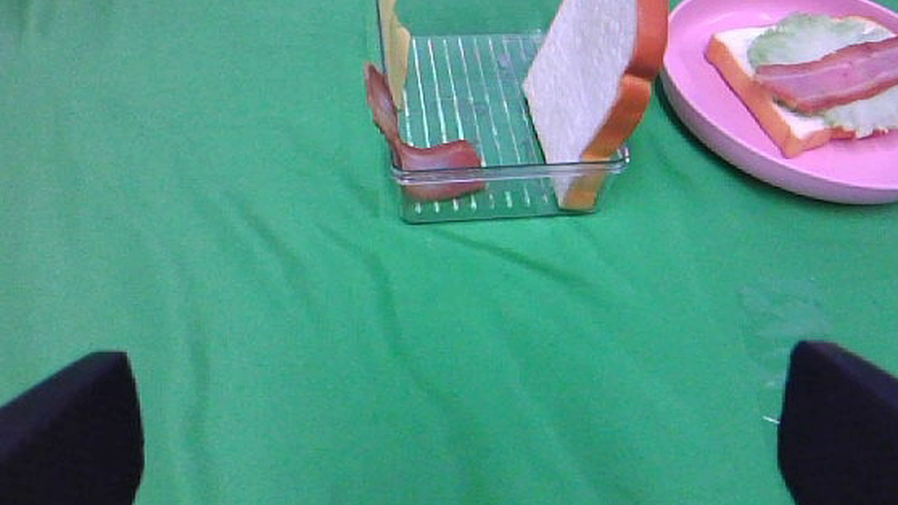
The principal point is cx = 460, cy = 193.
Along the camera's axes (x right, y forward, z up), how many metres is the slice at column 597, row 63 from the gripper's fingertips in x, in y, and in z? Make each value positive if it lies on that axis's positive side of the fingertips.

(0.075, 0.311, 0.102)

